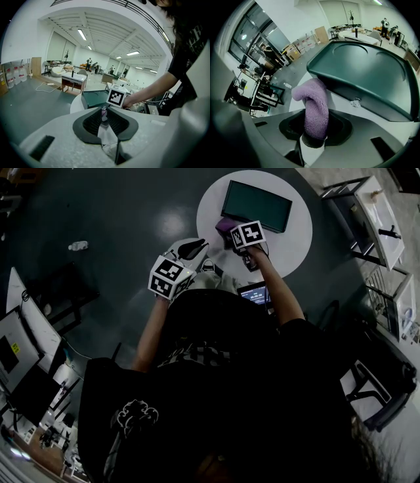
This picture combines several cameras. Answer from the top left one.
> How far does the camera sit from the box at 93,98?
0.33 m.
> What depth does the camera see the spot at 92,95 at?
0.36 m.
> From where this photo was taken, how far away is the spot at 124,52?
3.50 m.
> Camera distance of the spot at 130,50?
2.89 m.
> What's the 3D distance the spot at 130,50 to the box at 93,98?
3.94 m.
> How far off is the spot at 132,72 from whoever took this picture?
4.71 m.
